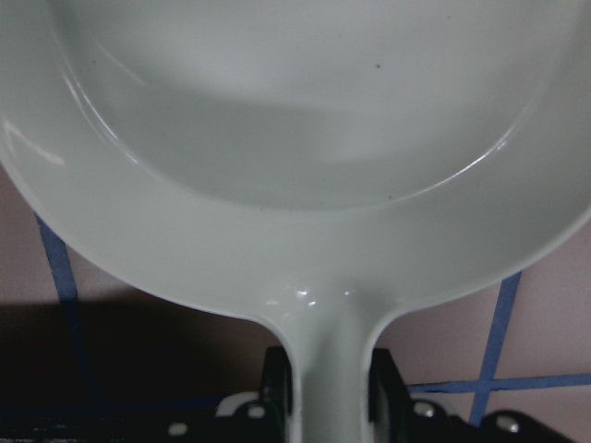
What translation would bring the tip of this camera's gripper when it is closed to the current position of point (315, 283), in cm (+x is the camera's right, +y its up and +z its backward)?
(-0.5, 3.4, -0.3)

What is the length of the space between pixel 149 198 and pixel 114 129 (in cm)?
3.4

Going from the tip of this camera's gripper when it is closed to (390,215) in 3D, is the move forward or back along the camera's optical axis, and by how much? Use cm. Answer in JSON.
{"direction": "forward", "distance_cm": 2.7}

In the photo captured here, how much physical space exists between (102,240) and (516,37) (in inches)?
6.93

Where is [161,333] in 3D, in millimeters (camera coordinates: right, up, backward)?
(-76, -63, -240)

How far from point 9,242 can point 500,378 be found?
290 mm

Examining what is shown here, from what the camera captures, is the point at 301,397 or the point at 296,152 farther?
the point at 296,152

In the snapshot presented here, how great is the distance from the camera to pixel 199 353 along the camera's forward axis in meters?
0.247

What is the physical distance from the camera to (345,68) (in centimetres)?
18.2

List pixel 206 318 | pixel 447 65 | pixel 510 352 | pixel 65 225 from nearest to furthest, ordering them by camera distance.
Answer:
pixel 65 225 < pixel 447 65 < pixel 206 318 < pixel 510 352

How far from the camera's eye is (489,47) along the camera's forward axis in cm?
17.6

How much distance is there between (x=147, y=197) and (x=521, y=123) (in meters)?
0.156

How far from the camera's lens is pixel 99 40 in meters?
0.170

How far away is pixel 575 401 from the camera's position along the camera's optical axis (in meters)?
0.281

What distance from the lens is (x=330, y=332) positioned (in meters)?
0.152

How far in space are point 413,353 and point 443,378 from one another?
0.098 feet

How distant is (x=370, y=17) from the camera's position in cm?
17.4

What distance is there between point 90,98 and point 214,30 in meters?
0.057

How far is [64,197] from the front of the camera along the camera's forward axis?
14.6 cm

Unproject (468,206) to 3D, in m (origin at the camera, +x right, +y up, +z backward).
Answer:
(0.069, 0.006, -0.173)

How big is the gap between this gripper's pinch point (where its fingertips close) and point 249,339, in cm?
9.3

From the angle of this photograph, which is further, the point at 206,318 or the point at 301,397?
the point at 206,318

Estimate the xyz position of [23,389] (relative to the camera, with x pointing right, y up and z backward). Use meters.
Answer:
(-0.161, -0.099, -0.251)

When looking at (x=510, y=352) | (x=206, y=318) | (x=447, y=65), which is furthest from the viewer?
(x=510, y=352)

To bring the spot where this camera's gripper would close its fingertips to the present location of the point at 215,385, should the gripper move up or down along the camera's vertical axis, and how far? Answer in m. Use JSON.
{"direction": "down", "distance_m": 0.040}

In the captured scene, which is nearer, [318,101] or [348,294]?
[348,294]

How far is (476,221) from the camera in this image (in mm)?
165
